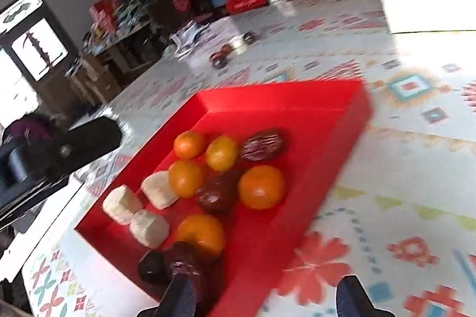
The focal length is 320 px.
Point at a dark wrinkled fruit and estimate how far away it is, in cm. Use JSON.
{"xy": [264, 146], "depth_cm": 27.1}
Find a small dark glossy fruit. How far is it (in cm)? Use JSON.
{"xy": [152, 267], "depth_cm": 22.8}
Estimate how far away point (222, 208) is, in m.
0.247
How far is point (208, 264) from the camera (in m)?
0.222
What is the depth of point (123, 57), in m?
3.740
